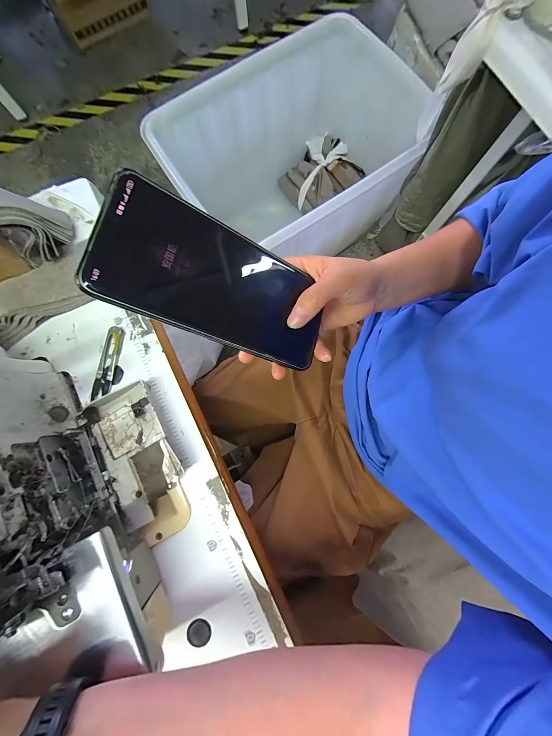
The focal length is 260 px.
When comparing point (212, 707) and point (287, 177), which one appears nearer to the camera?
point (212, 707)

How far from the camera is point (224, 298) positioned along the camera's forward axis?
0.18m

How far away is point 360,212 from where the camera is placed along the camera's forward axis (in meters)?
0.82

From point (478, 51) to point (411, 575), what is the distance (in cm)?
97.1

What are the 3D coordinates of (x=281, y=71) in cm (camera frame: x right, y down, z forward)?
(1.5, -89.7, 79.5)

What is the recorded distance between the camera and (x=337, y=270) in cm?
20.6

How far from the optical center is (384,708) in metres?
0.17

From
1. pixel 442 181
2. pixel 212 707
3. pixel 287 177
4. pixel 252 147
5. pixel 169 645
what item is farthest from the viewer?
pixel 287 177

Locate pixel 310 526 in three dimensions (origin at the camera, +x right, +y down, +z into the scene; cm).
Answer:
(5.9, 26.9, 44.6)

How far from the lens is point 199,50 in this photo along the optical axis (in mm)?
1469

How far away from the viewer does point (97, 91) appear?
1.35 m

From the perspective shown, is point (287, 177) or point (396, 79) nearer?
point (396, 79)

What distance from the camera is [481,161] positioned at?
0.65 metres

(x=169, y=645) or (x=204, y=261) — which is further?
(x=169, y=645)

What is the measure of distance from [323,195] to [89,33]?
4.981 feet

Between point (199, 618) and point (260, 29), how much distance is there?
242.4 centimetres

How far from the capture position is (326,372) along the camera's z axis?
48.2 centimetres

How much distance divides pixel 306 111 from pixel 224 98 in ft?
1.01

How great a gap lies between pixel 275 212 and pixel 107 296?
1.27m

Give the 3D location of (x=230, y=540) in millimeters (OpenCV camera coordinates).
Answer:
(-52, 197, 300)

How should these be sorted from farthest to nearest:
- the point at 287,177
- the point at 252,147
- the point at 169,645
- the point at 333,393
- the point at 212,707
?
the point at 287,177
the point at 252,147
the point at 333,393
the point at 169,645
the point at 212,707

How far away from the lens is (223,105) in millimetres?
832

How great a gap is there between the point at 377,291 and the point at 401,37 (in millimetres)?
1153
